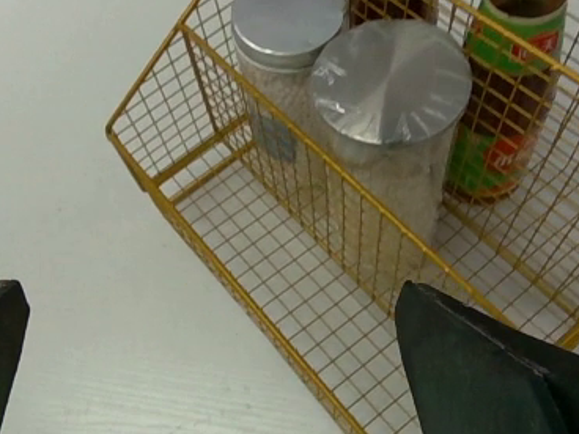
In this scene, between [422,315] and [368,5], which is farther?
[368,5]

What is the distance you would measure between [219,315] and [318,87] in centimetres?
20.8

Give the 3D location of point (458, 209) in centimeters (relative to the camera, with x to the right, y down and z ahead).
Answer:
(11.2, -0.5, 43.4)

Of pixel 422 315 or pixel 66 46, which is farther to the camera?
pixel 66 46

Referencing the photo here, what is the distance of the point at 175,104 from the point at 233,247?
14.3 centimetres

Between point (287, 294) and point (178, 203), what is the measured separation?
0.368ft

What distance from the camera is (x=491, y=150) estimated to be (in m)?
0.35

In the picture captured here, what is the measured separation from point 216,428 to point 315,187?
167mm

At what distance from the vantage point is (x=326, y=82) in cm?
27.8

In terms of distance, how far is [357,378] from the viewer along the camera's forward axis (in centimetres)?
40.5

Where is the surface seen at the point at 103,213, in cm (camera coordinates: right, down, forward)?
(-14.7, -0.3, 47.6)

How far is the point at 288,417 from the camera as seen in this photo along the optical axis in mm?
399

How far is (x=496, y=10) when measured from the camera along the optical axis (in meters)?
0.28

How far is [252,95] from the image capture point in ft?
1.07

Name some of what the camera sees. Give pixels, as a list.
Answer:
- gold wire basket (244,246)

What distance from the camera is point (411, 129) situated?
26.7cm

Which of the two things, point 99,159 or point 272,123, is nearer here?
point 272,123

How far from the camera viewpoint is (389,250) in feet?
1.15
